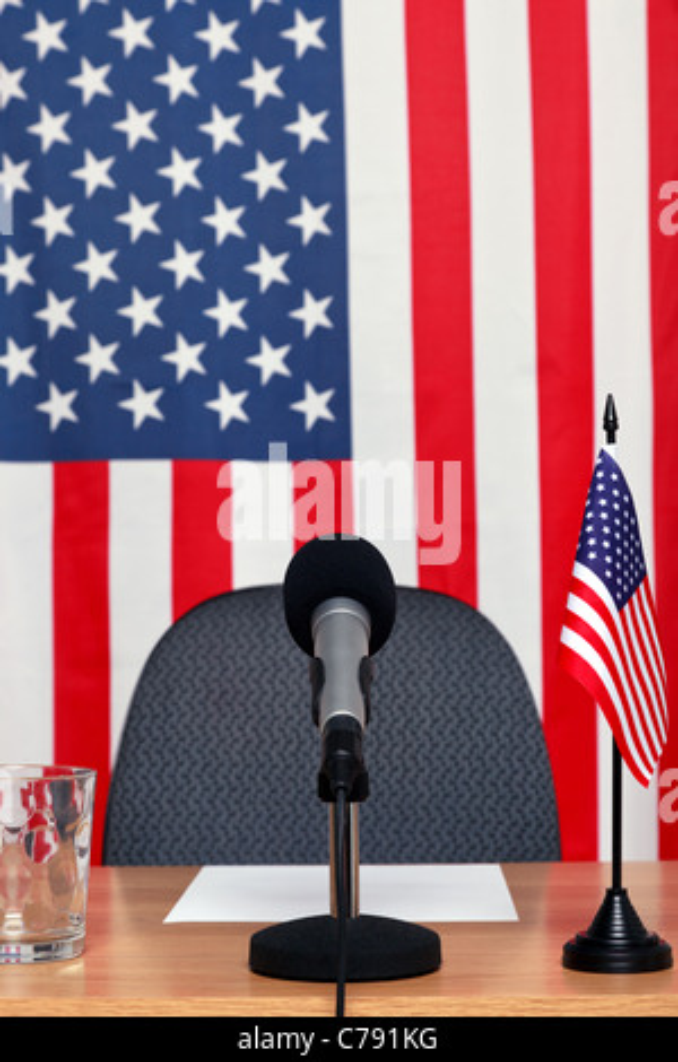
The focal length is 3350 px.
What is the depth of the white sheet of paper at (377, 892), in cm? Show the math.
Endpoints: (179, 896), (512, 896)
Actual size: about 21.3 cm
Apparent size = 512 - 179 = 333 px
Depth = focal length * actual size / apparent size = 3350 * 21.3 / 333 = 214.3 cm
